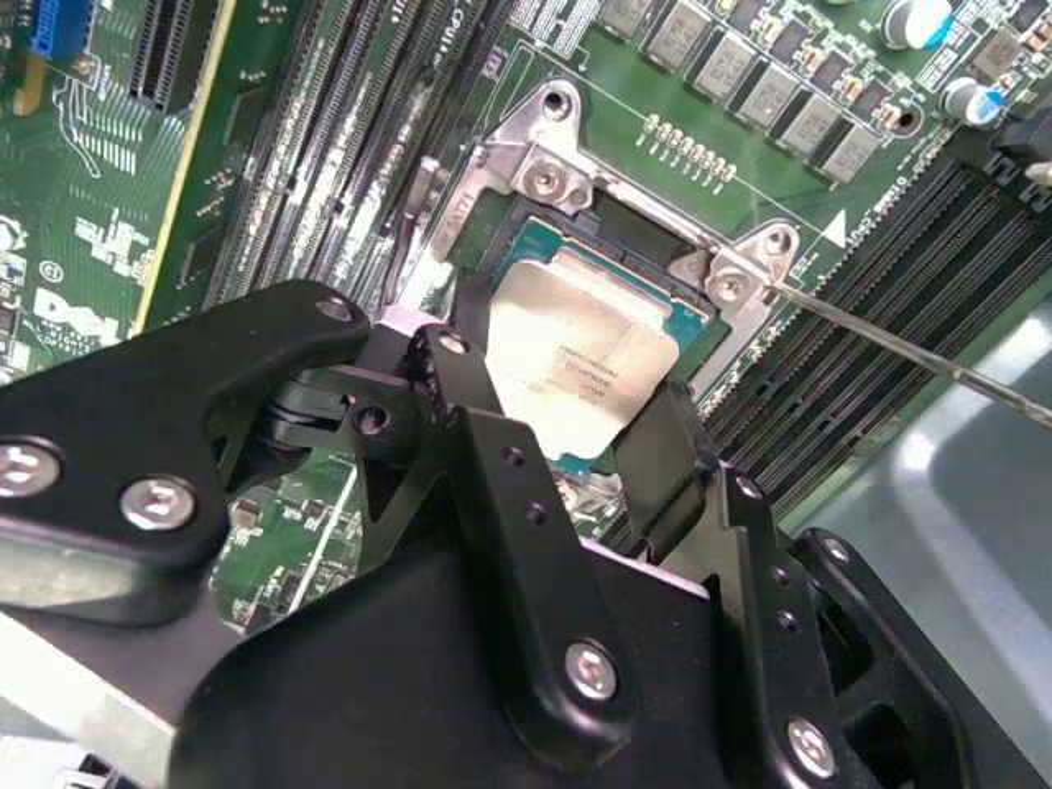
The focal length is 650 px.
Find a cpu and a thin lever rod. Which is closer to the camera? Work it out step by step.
Cpu: pixel (579, 352), depth ~ 14.3 cm
Thin lever rod: pixel (919, 354), depth ~ 10.4 cm
Compare the depths: 10.4 < 14.3
Closer to the camera: thin lever rod
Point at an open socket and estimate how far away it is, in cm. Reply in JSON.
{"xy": [543, 173], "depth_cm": 13.0}
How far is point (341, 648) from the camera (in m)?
0.060
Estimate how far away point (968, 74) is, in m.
0.124
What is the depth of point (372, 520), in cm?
10.4
